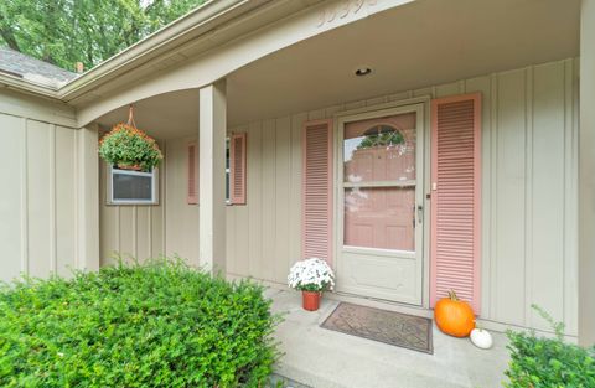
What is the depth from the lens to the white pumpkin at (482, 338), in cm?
202.3
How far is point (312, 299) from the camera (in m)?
2.71
